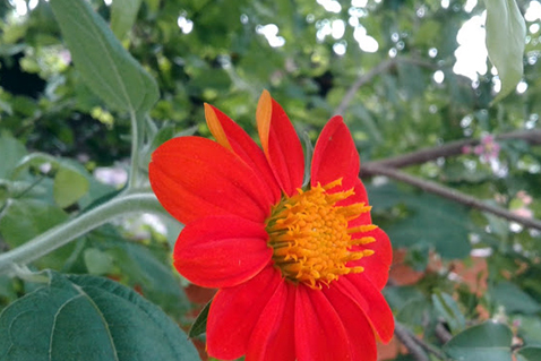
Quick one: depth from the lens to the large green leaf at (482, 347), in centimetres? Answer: 25.2
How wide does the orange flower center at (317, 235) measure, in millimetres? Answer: 26
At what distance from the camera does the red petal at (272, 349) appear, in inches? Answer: 7.6
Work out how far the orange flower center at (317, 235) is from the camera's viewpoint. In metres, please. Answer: 0.206
